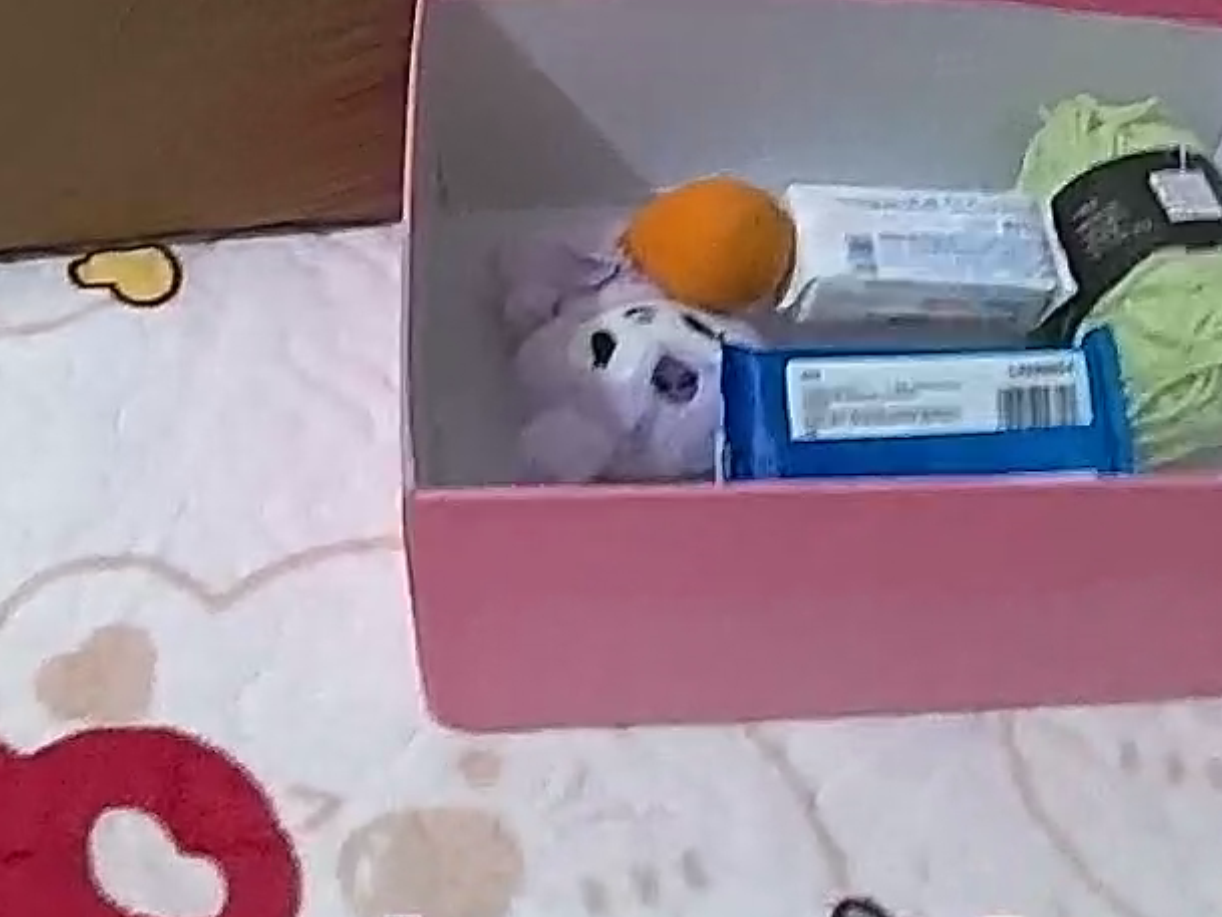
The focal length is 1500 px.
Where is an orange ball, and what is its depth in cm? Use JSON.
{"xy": [715, 241], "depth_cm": 42.3}
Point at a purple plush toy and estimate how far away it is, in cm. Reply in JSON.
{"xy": [604, 372], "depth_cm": 41.7}
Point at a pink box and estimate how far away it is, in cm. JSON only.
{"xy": [936, 592], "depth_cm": 35.6}
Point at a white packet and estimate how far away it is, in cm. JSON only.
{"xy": [915, 251], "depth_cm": 43.0}
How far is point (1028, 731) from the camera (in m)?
0.41
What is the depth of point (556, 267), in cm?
43.8
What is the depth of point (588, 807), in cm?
39.1
